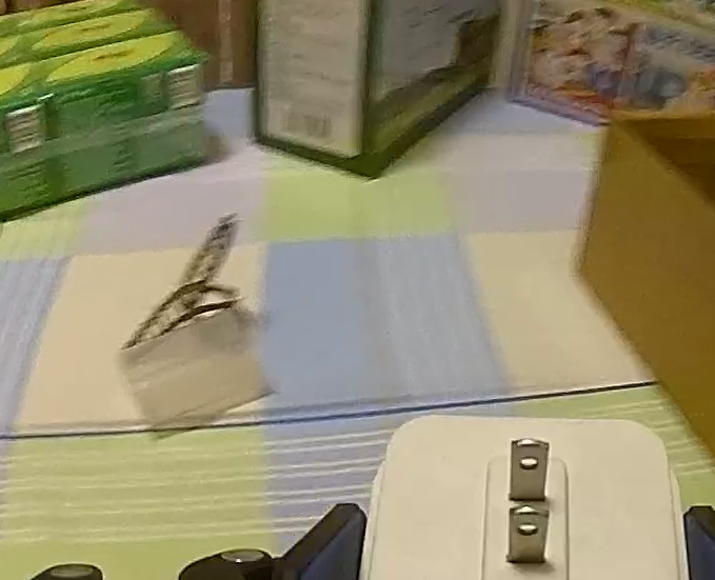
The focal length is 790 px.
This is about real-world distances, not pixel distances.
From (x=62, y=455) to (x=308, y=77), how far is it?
360 mm

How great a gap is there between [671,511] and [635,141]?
0.361 meters

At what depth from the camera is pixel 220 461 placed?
40.8 cm

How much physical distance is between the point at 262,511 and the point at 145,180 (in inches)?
13.66

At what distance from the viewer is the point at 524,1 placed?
737 mm

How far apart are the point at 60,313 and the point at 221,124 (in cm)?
28.5

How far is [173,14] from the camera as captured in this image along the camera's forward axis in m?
1.514

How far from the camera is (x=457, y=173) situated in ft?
2.181

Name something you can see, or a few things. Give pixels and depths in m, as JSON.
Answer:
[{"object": "green-white box", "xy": [380, 30], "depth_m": 0.572}, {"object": "square white adapter", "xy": [522, 566], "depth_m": 0.117}, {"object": "green carton pack", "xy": [43, 114], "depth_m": 0.555}]

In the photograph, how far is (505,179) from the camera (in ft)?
2.167

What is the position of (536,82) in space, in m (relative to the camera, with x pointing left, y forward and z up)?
(-0.177, 0.773, 0.214)

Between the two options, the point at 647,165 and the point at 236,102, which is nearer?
the point at 647,165

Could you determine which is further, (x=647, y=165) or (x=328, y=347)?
(x=328, y=347)

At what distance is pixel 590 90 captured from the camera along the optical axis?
0.745 metres

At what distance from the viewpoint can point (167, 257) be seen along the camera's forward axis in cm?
55.3

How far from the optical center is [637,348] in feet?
1.554

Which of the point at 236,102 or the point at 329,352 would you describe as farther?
the point at 236,102

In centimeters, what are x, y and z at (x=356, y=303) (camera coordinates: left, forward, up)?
(0.1, 51.8, -0.9)
